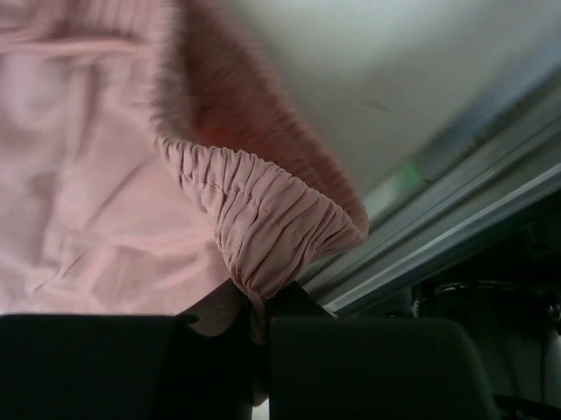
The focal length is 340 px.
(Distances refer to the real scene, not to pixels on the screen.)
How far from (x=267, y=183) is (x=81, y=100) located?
0.319 ft

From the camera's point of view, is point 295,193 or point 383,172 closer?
point 295,193

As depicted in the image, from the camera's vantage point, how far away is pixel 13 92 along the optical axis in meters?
0.144

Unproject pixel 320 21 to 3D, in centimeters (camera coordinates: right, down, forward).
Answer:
(1.2, -6.0, 10.4)

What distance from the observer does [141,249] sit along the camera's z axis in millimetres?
185

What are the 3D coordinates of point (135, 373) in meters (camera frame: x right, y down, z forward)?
(-0.013, 0.014, 0.031)

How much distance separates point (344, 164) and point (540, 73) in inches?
2.78

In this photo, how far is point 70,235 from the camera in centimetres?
18.9

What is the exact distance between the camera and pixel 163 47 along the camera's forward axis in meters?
0.116

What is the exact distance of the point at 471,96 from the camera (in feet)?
0.368

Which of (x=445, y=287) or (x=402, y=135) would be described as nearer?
(x=402, y=135)

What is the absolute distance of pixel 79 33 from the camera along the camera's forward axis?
0.124 meters

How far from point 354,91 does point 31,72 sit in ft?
0.423

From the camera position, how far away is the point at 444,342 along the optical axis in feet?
0.108

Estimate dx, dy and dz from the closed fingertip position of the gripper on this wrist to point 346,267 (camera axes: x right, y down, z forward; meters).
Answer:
(0.046, 0.015, 0.059)

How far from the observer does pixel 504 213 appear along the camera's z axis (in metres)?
0.147

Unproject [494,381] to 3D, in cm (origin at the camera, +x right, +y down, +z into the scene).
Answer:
(8.5, 6.6, 13.5)

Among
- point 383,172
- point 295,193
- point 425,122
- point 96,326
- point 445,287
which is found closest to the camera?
point 96,326

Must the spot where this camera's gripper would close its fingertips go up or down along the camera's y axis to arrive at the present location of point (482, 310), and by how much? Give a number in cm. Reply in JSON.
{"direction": "down", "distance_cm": 2.6}

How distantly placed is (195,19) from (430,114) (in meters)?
0.086

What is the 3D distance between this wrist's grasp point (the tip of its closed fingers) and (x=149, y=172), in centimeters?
6.4

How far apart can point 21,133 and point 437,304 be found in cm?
21.6

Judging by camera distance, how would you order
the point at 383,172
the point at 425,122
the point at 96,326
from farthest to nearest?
the point at 383,172
the point at 425,122
the point at 96,326

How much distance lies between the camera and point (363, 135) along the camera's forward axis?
0.133 meters

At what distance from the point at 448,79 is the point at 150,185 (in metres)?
0.127

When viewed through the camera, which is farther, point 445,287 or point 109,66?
point 445,287

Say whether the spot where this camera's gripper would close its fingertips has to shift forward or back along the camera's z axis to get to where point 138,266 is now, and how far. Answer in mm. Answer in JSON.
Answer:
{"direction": "forward", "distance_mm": 41}
